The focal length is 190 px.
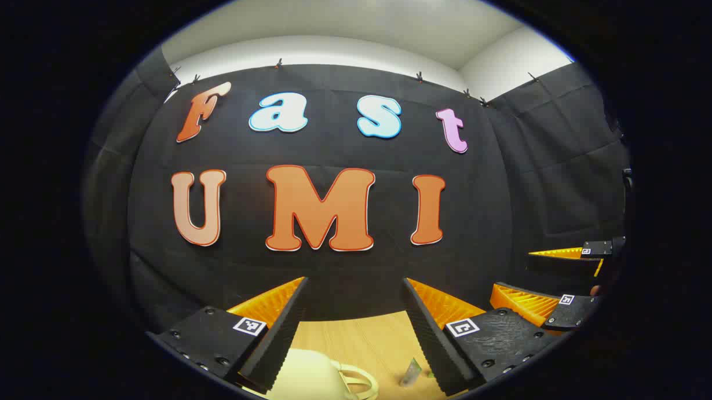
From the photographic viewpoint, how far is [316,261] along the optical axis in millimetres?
537

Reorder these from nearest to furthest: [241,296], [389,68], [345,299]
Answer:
1. [241,296]
2. [345,299]
3. [389,68]

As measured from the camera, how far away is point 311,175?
1.796 feet

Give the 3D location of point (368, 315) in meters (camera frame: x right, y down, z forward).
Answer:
(0.046, 0.505, 0.577)

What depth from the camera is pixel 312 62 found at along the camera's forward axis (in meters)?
0.663

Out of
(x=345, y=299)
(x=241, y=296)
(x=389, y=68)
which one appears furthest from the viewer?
(x=389, y=68)

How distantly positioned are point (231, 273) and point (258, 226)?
0.685 ft

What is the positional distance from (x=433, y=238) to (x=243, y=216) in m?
0.661

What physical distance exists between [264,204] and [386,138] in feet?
1.613

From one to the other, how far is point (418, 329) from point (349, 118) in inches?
26.79

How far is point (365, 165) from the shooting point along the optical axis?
0.599 metres

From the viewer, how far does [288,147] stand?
536 mm

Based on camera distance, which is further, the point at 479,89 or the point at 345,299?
the point at 479,89

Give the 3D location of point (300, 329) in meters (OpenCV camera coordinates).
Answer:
(-0.212, 0.567, 0.514)

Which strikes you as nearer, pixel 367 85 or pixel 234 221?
pixel 234 221

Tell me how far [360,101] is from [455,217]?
2.175 feet

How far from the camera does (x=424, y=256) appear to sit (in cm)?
63.2

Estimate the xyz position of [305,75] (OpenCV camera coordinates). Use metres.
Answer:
(-0.214, -0.595, 0.583)

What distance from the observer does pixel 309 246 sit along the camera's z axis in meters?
0.533

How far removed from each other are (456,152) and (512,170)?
48.7 cm

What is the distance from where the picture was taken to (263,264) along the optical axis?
1.586ft

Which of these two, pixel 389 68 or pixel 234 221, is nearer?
pixel 234 221

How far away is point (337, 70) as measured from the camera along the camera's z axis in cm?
62.4
